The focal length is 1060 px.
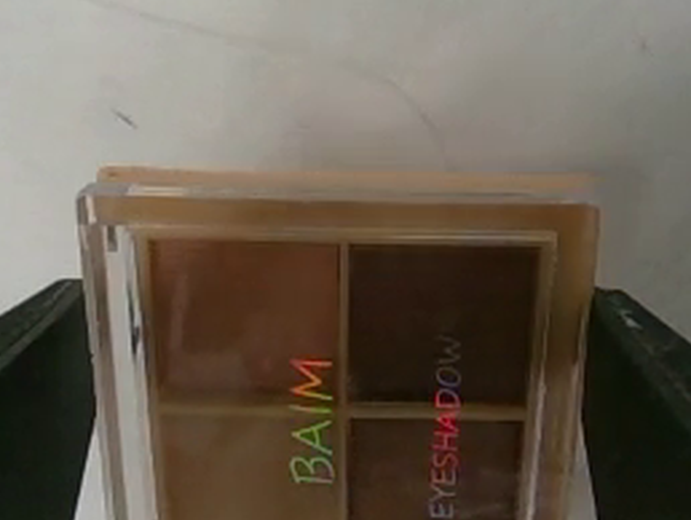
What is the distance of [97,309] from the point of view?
0.471 feet

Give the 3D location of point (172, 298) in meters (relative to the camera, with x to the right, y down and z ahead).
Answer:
(-0.023, 0.005, 0.143)

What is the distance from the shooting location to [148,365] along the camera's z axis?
14.7 centimetres

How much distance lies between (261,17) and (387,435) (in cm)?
7.3

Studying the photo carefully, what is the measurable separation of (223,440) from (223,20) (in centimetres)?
7.1

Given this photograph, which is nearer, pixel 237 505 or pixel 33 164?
pixel 237 505

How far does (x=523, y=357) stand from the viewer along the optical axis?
0.473 feet

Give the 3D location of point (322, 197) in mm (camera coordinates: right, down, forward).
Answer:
(-3, -8, 136)

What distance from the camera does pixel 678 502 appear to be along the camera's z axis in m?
0.100

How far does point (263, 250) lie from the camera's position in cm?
13.9

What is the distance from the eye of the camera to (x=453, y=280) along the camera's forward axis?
5.49 inches

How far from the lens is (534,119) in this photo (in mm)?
177

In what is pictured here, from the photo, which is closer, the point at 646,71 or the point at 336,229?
the point at 336,229

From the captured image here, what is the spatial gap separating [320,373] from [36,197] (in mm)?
79

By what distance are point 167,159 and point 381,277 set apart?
0.065 metres

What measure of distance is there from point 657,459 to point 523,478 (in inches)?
1.86

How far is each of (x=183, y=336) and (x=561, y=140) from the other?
74 mm

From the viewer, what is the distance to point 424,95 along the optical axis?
0.178 m

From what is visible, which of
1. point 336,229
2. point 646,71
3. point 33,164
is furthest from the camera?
point 33,164

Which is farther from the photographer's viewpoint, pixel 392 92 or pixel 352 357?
pixel 392 92

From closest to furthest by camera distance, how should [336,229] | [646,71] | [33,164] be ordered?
[336,229]
[646,71]
[33,164]

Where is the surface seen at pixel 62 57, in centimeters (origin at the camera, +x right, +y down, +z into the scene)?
(-5.0, -3.6, 18.4)

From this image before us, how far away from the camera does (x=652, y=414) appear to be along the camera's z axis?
4.27 inches
